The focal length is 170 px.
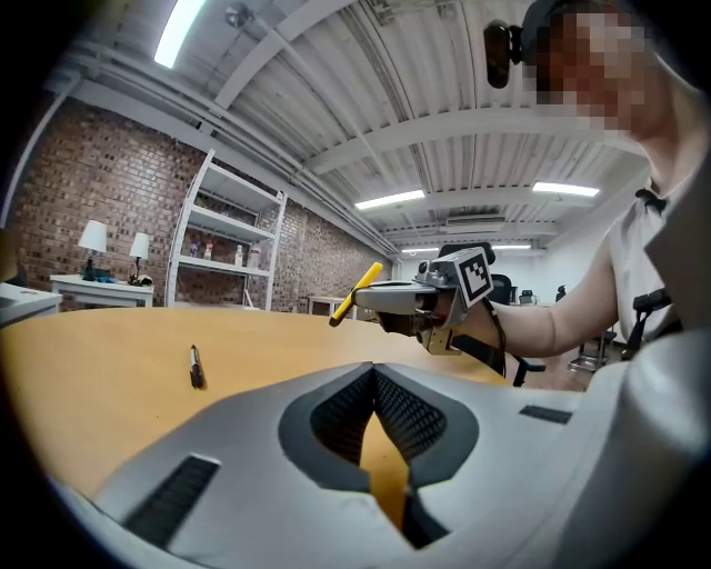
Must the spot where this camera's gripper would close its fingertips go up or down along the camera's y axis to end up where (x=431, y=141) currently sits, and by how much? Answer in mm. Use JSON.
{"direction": "up", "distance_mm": 1933}

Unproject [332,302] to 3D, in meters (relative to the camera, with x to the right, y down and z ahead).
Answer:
(-0.527, 0.370, 2.552)

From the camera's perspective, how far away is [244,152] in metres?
1.619

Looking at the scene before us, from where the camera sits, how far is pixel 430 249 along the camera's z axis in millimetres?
4642

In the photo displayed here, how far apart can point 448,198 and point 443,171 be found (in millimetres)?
590

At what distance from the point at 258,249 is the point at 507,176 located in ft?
12.656

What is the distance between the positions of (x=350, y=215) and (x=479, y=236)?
11.905ft

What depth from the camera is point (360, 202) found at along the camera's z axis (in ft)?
8.528

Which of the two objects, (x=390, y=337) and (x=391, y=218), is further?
(x=391, y=218)

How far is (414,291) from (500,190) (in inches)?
143.88

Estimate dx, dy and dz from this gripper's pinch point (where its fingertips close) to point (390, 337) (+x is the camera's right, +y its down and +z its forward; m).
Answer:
(0.059, 0.114, 0.354)

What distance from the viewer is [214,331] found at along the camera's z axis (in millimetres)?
304

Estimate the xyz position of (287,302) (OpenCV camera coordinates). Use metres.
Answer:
(-1.228, 0.369, 2.436)

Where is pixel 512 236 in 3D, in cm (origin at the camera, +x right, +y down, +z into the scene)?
(398.0, -117.1, 368.3)

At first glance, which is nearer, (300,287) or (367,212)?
(300,287)

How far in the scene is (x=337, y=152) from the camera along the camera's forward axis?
1.981 meters

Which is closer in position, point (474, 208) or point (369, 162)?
point (369, 162)

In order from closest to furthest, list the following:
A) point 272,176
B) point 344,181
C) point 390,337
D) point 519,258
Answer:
point 390,337 < point 272,176 < point 344,181 < point 519,258

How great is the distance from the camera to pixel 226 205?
158.1 centimetres

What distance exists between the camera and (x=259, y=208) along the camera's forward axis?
1823 millimetres

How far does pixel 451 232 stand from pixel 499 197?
1.819m

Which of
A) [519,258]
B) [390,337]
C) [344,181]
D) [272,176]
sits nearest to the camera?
[390,337]

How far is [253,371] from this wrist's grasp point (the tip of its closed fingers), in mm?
197

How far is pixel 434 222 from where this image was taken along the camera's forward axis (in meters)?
4.221

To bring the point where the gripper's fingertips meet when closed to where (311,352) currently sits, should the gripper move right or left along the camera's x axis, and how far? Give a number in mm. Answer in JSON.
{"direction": "left", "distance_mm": 115}

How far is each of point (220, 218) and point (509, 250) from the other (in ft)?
19.756

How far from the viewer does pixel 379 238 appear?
4519mm
